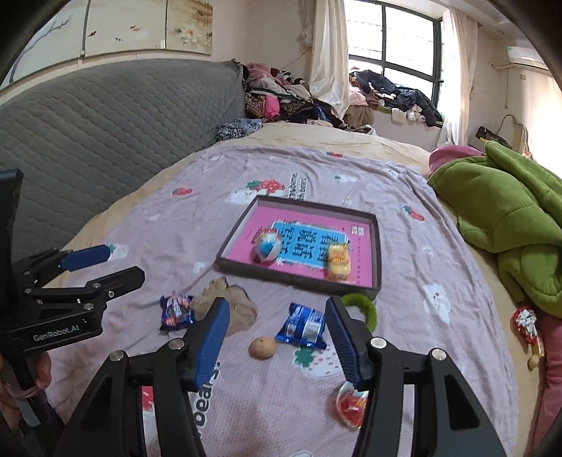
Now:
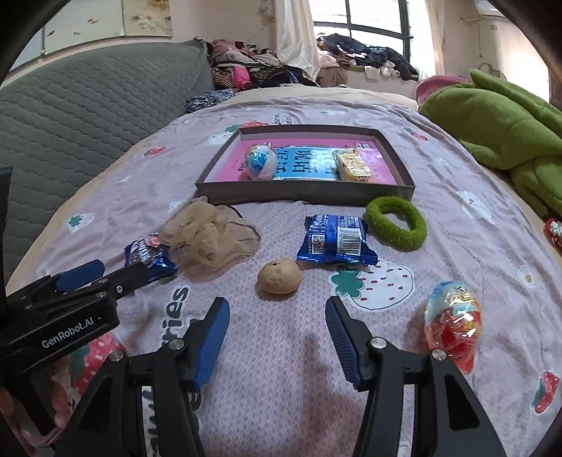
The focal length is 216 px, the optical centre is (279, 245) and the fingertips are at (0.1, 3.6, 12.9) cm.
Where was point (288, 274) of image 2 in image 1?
[267, 349]
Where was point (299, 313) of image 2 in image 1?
[270, 370]
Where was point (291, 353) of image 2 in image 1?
[262, 391]
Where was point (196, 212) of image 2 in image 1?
[216, 288]
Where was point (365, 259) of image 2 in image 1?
[318, 345]
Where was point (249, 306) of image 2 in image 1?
[243, 359]
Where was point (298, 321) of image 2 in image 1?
[268, 374]
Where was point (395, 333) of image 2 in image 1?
[323, 393]
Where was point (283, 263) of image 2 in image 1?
[266, 341]
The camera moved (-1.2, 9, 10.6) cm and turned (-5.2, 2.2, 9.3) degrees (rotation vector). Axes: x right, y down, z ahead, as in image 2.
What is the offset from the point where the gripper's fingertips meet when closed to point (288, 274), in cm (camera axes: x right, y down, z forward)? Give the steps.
Same point in image 1: (267, 349)
Lens distortion: too large to triangulate
Depth by eye ~ 16.3 cm
Right of the camera = (x - centre x) * depth / focal length = (288 - 279) * 16.3 / 216 = 0.7 cm
Down from the camera = (y - centre y) * depth / focal length = (274 - 245) * 16.3 / 216 = 2.2 cm
From the fingertips = (right, down, depth) - fingertips = (0.7, 2.2, 16.3) - (0.1, 3.6, 12.9) = (0.6, -1.4, 3.4) cm
Between the fingers? no
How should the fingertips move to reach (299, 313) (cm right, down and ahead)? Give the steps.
Same point in image 1: (270, 370)
Lens distortion: too large to triangulate
Depth by eye ~ 15.7 cm
Right of the camera ~ 1.5 cm
Down from the camera ~ 5.1 cm
From the fingertips = (right, down, depth) - fingertips = (1.5, 5.1, 15.7) - (0.1, 3.6, 12.9) = (1.4, 1.5, 2.8) cm
Between the fingers? no
